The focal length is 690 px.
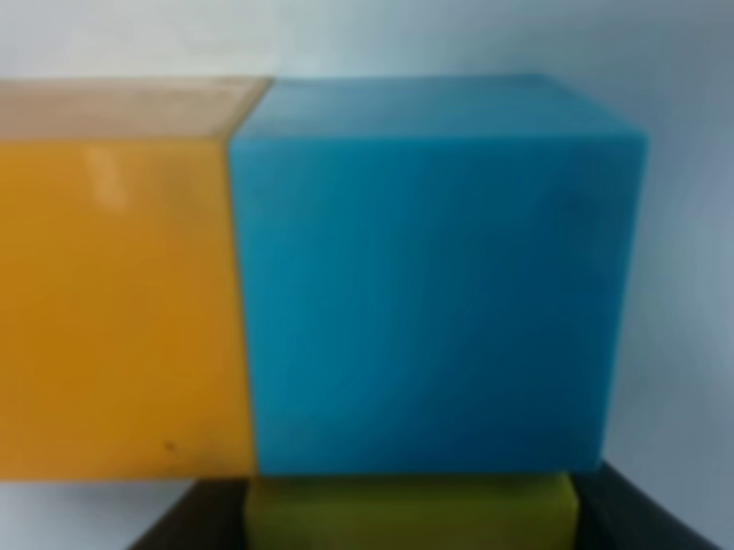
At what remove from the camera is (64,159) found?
69 millimetres

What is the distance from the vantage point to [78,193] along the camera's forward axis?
0.070 m

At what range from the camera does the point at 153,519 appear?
0.116m

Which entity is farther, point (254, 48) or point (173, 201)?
point (254, 48)

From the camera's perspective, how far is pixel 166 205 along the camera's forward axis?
71mm

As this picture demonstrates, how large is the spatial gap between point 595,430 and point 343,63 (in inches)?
2.45

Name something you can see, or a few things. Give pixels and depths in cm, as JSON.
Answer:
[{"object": "yellow cube", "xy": [410, 509], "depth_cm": 9.0}]

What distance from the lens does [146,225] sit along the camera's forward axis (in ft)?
0.235

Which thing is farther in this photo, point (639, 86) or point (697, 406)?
point (697, 406)

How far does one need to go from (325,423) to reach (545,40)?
2.55 inches

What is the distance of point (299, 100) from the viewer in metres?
0.089

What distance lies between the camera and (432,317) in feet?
0.248

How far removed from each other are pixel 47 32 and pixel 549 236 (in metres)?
0.076

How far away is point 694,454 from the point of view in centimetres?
9.7

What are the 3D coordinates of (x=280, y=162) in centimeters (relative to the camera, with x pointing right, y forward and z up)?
(-0.8, 6.9, 1.2)

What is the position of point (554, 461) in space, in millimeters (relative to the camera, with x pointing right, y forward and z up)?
(23, 84, -22)

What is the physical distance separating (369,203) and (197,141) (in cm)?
1.8

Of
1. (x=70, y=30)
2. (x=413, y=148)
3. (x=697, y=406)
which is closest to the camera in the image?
(x=413, y=148)
